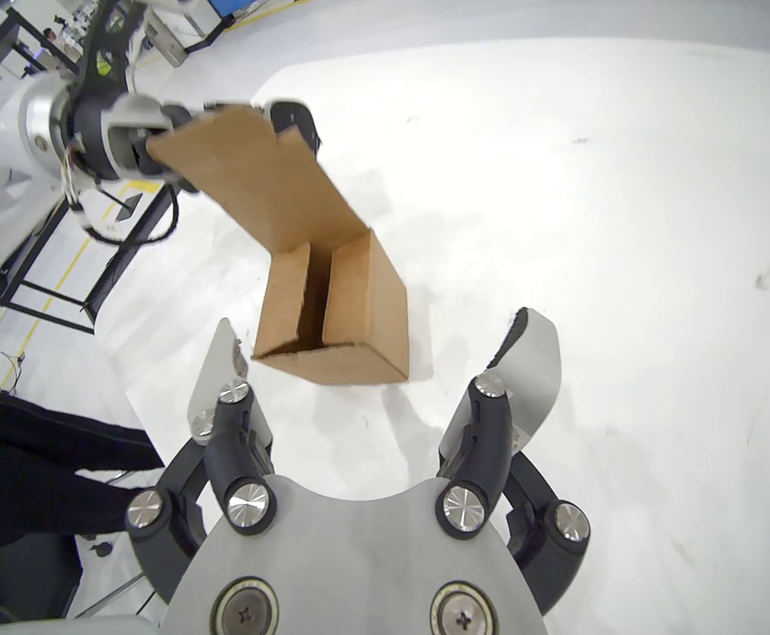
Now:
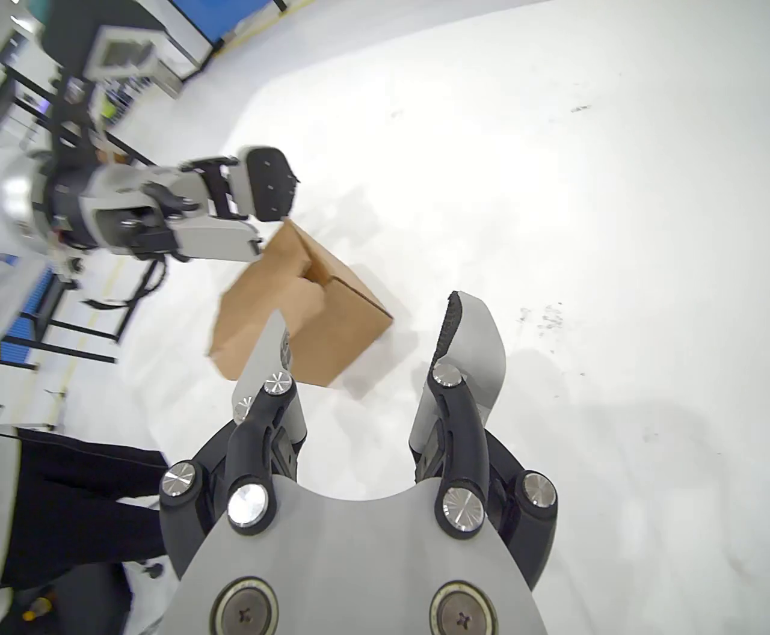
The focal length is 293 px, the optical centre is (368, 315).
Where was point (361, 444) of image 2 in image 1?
[351, 418]
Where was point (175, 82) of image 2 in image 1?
[178, 50]
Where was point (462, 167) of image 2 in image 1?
[469, 176]
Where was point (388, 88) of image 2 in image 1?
[407, 92]
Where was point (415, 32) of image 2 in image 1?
[437, 45]
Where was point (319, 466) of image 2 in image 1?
[308, 437]
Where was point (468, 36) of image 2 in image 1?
[487, 58]
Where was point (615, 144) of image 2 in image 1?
[606, 175]
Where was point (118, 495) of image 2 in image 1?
[77, 466]
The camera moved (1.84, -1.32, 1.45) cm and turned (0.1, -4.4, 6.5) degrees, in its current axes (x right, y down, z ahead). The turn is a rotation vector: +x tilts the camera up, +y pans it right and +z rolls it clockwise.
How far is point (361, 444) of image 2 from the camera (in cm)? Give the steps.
Match in image 1: (351, 418)
Lens distortion: small
With the camera's turn undone = (351, 418) rotated by (-0.1, 4.4, -6.5) degrees = (385, 419)
Disparity in y = 419 − 444 = -25 px
Pixels from centre = 419 − 315 = 104 px
Depth = (focal length × move down − pixels from centre × move ahead) / disparity = (293 × (-1.32) − 104 × 1.45) / (-25) = (-386.76 − 150.8) / (-25) = -537.56 / (-25) = 21.5 cm
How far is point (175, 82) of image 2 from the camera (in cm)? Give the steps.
Match in image 1: (178, 50)
Lens distortion: too large to triangulate
Estimated depth ≈ 326.5 cm
